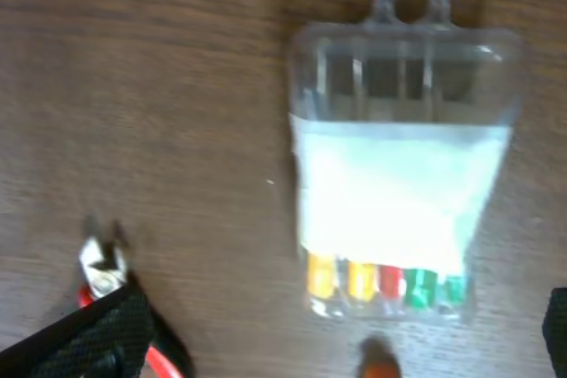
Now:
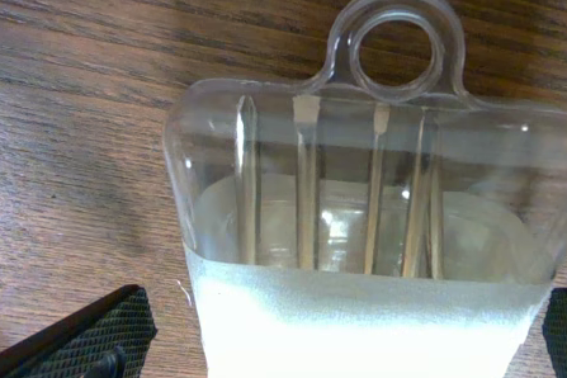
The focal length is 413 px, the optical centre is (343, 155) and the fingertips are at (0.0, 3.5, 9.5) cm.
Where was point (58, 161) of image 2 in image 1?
[200, 96]
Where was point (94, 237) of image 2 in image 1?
[217, 150]
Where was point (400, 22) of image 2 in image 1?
out of view
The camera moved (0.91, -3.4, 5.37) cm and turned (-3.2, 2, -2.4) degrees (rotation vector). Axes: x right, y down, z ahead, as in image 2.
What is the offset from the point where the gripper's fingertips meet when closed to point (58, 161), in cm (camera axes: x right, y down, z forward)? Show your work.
In image 1: (200, 96)
Lens distortion: small
Without the rotation = (200, 96) rotated by (3.2, -2, 2.4) degrees = (185, 65)
Shift in x = 185 - 58 = 127 px
Pixels from centre = 185 - 343 = -158 px
Depth = (focal length * move right - pixels from centre * move ahead) / shift = (413 * 0.91 - (-158) * 5.37) / 127 = (375.83 - (-848.46)) / 127 = 1224.29 / 127 = 9.6 cm
Right of the camera = (x - centre x) * depth / focal length = (58 - 343) * 9.6 / 413 = -6.6 cm
Down from the camera = (y - centre y) * depth / focal length = (161 - 155) * 9.6 / 413 = 0.1 cm
Offset = (right, down, depth) - fingertips = (-6.6, 0.1, 9.6) - (0.0, 3.5, 9.5) = (-6.6, -3.4, 0.1) cm
Between the fingers? no
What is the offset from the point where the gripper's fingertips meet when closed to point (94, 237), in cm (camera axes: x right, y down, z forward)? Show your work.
In image 1: (217, 150)
Lens distortion: small
Without the rotation = (217, 150) rotated by (3.2, -2, 2.4) degrees = (202, 121)
Shift in y = 121 - 237 = -116 px
Pixels from centre = 121 - 155 = -34 px
Depth = (focal length * move down - pixels from centre * move ahead) / shift = (413 * (-3.4) - (-34) * 5.37) / (-116) = (-1404.2 - (-182.58)) / (-116) = -1221.62 / (-116) = 10.5 cm
Right of the camera = (x - centre x) * depth / focal length = (94 - 343) * 10.5 / 413 = -6.3 cm
Down from the camera = (y - centre y) * depth / focal length = (237 - 155) * 10.5 / 413 = 2.1 cm
Offset = (right, down, depth) - fingertips = (-6.3, 2.1, 10.5) - (0.0, 3.5, 9.5) = (-6.3, -1.4, 1.0) cm
Between the fingers? no
